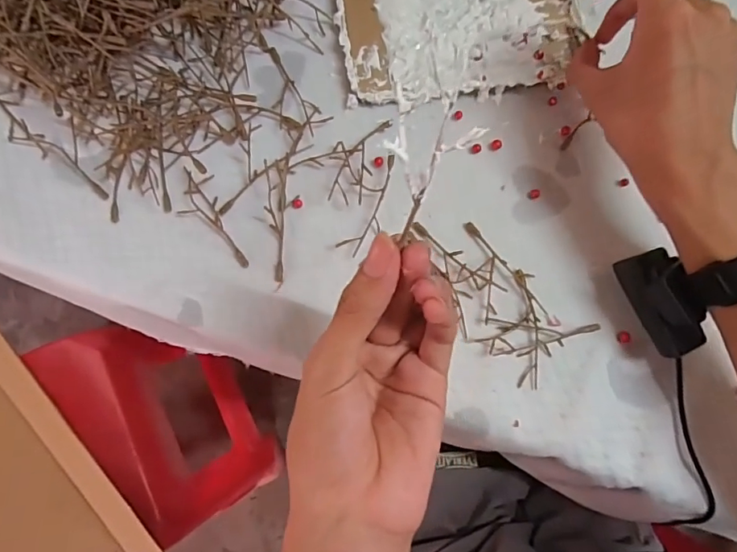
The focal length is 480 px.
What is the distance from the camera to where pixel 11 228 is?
1.100 feet

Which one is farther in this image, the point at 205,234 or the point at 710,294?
the point at 205,234

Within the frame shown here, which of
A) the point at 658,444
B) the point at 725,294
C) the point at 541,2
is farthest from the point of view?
the point at 541,2

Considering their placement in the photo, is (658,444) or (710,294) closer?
(710,294)

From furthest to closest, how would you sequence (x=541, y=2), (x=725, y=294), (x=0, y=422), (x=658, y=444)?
(x=0, y=422)
(x=541, y=2)
(x=658, y=444)
(x=725, y=294)

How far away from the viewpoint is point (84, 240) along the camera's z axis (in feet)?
1.100

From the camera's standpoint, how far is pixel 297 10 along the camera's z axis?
0.371 meters

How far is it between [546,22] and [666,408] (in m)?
0.308

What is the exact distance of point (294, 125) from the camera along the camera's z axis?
35.6 cm

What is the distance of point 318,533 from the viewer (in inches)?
7.65

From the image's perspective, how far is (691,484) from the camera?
329mm

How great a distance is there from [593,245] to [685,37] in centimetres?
14.6

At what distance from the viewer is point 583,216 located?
361 mm

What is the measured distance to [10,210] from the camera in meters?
0.338

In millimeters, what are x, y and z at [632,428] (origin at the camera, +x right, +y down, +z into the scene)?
(185, 107, 333)

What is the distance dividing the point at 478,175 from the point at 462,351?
0.133m

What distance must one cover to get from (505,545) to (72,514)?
1.615ft

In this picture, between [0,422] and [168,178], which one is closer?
[168,178]

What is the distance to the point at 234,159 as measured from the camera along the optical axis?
1.156 feet

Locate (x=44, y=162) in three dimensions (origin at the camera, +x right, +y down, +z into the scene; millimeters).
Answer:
(-234, -82, 346)

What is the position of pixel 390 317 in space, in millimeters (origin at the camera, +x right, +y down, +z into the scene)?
(11, 20, 228)

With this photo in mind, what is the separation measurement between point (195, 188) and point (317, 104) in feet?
0.363

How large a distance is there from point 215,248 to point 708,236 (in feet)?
1.026
